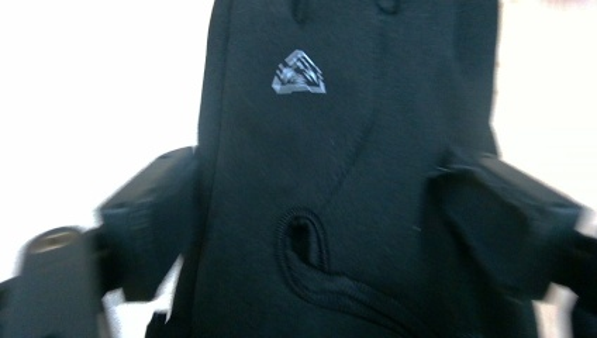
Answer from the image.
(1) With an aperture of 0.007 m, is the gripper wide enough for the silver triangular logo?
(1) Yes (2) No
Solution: 2
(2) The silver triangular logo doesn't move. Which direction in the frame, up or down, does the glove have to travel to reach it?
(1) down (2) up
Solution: 2
